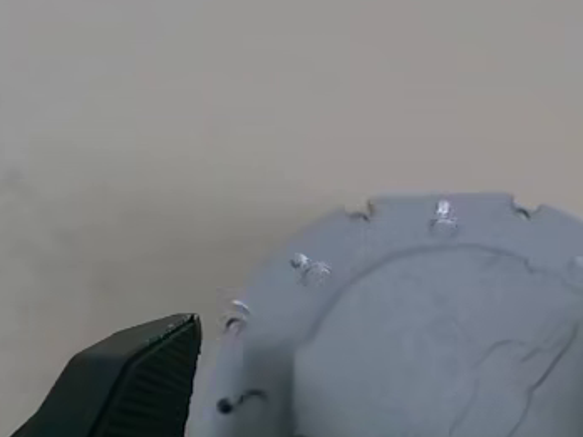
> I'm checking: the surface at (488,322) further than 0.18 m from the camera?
no
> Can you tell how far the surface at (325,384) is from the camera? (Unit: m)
0.107
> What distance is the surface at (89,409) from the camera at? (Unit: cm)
6.8
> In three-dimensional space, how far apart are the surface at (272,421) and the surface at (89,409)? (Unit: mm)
44
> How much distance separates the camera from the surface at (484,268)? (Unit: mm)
111
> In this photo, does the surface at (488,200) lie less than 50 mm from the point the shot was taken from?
no
